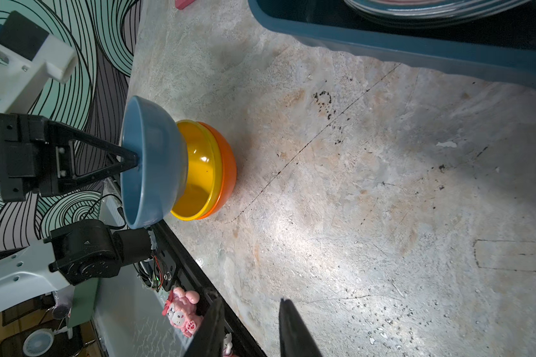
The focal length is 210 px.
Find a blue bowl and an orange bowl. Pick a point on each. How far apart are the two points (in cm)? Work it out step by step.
Blue bowl: at (151, 158), depth ~ 17.9 cm
Orange bowl: at (226, 172), depth ~ 24.2 cm
Offset across the image ~ 5.7 cm
Depth offset = 24.2 - 17.9 = 6.3 cm
Total distance = sqrt(offset across the image**2 + depth offset**2) = sqrt(5.7**2 + 6.3**2) = 8.5 cm
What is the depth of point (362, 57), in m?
0.195
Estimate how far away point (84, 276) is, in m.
0.327
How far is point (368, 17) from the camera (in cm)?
16.4
